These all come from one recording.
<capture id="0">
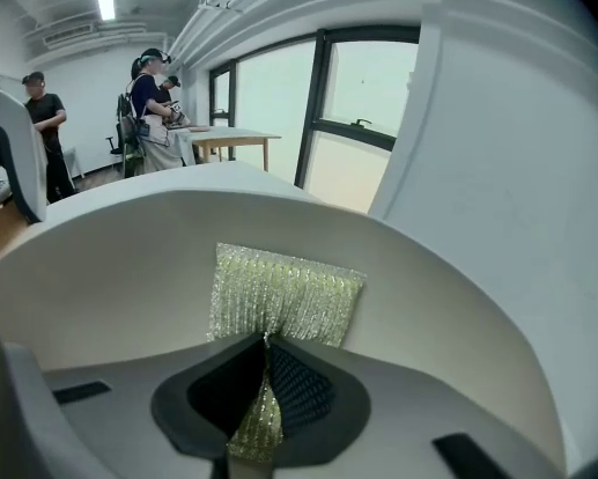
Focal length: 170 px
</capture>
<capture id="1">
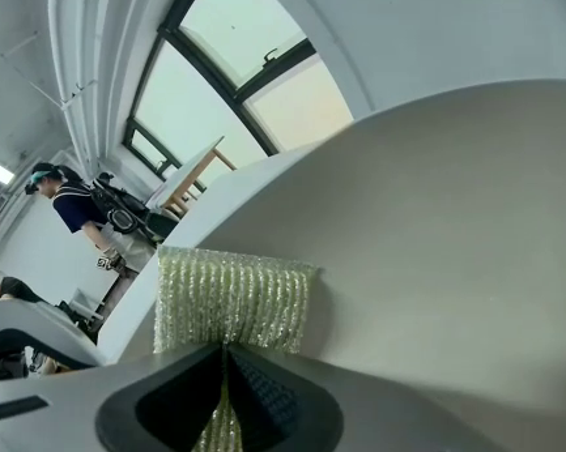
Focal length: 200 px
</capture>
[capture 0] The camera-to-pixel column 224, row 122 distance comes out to 2567 mm.
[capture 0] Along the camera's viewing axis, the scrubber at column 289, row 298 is 119 mm out.
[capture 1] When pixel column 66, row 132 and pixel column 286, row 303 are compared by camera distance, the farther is pixel column 66, row 132.
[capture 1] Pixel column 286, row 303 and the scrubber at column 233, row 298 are 33 mm apart.
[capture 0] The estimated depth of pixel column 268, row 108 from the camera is 1835 mm.
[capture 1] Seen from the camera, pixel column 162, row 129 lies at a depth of 2216 mm.
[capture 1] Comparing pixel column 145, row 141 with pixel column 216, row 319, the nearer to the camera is pixel column 216, row 319.
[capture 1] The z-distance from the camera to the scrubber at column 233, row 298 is 109 mm.
